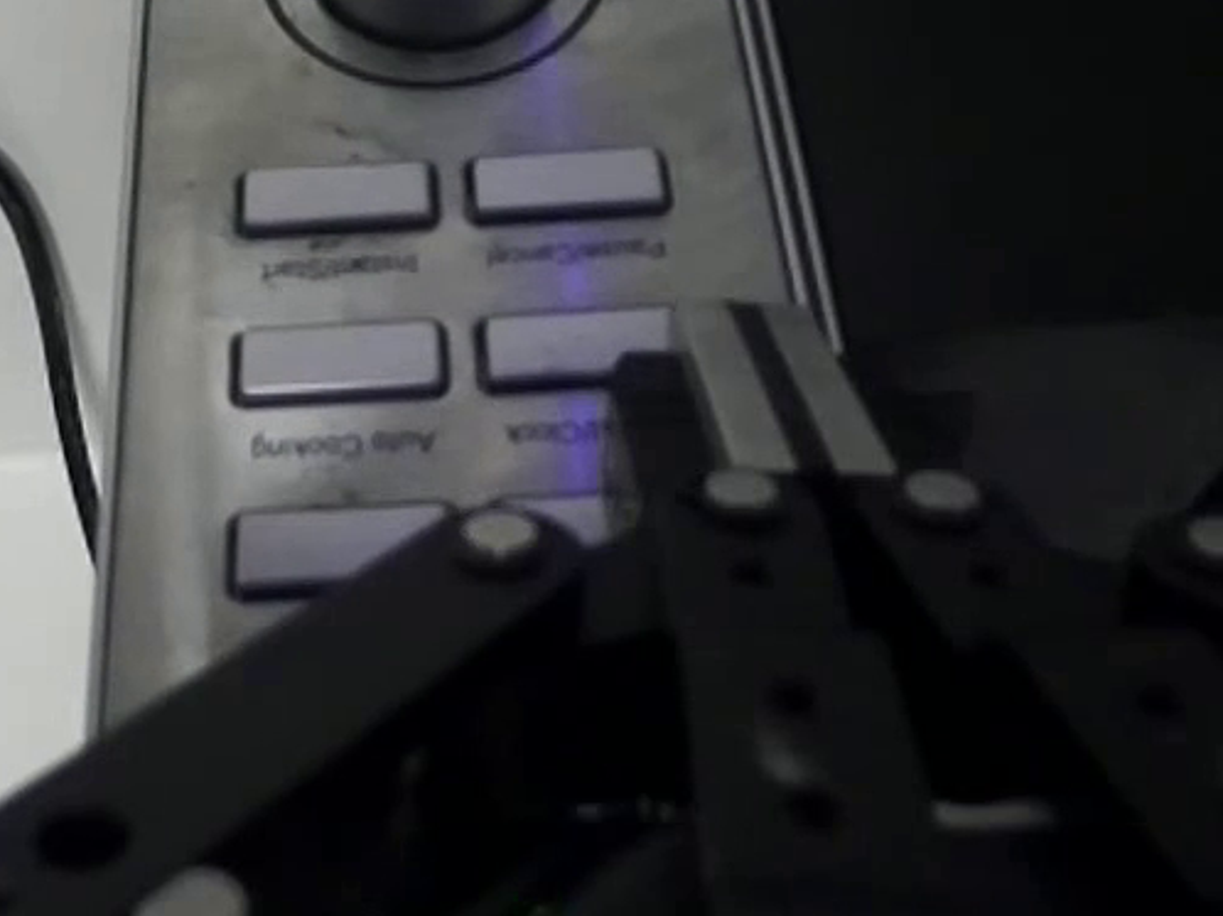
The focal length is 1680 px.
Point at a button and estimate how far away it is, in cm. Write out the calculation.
Location: (313, 364)
Edges: (231, 368), (446, 357)
Apparent span = √((446 − 231)² + (368 − 357)²) = 215 px
Real span ≈ 2.3 cm
Distance from the camera = focal length × real span / apparent span = 1680 × 2.3 / 215 = 18.0 cm
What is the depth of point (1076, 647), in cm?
10.2
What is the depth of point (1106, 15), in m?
0.209
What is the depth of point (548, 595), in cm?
11.3
